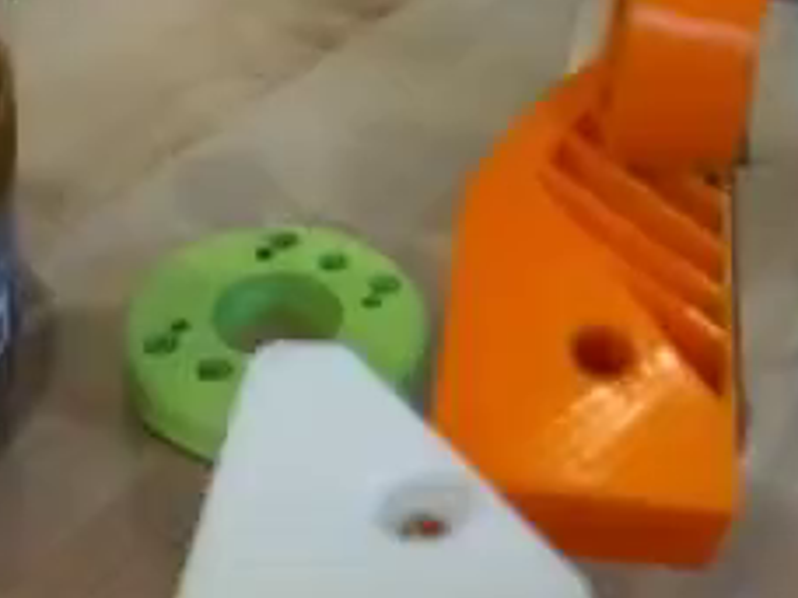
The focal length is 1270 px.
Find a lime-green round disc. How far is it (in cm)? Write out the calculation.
Pixel: (292, 281)
Edges: (132, 370), (413, 286)
Apparent span = √((413 - 132)² + (370 - 286)²) = 293 px
Physical span ≈ 8.5 cm
Distance from the camera = focal length · physical span / apparent span = 1270 · 8.5 / 293 = 36.8 cm
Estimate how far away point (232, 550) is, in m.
0.108
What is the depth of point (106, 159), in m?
0.461
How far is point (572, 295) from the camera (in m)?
0.143
